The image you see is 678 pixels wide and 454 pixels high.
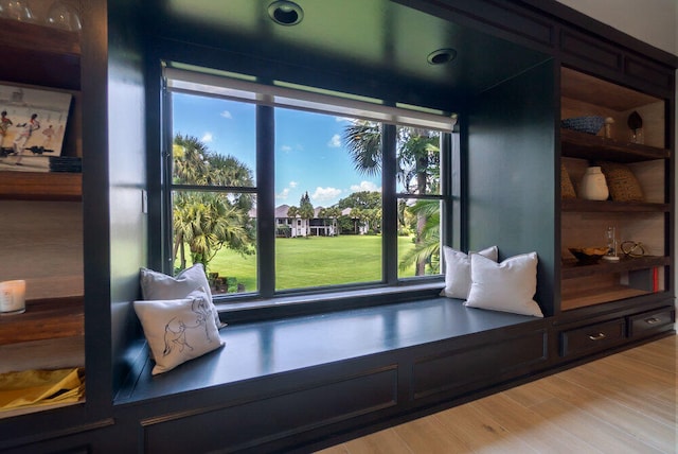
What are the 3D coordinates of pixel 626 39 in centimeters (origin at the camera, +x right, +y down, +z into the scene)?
(229, -149, 228)

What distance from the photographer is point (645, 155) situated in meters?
2.53

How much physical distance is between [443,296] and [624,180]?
2.08m

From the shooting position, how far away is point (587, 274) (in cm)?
222

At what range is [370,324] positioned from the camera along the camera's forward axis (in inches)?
73.9

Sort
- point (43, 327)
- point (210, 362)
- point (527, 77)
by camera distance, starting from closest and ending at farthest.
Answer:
point (43, 327), point (210, 362), point (527, 77)

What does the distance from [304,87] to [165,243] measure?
4.75ft

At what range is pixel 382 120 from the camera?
233cm

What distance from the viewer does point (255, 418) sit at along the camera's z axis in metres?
1.25

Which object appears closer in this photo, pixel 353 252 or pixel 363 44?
pixel 363 44

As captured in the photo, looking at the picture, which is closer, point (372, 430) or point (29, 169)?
point (29, 169)

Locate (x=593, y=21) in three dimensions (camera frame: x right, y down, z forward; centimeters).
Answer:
(188, -151, 210)

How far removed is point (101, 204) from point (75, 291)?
0.52 meters

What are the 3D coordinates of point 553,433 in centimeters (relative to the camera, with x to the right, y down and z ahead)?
(109, 104, 145)

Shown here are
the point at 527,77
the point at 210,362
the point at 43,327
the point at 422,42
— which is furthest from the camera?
the point at 527,77

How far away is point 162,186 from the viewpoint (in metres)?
1.80

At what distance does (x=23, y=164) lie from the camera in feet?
3.28

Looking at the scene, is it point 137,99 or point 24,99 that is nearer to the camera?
point 24,99

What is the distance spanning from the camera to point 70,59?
1030 millimetres

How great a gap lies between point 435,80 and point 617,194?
204 cm

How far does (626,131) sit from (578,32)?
1561 mm

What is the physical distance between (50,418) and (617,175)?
420 cm

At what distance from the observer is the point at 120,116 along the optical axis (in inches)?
46.7
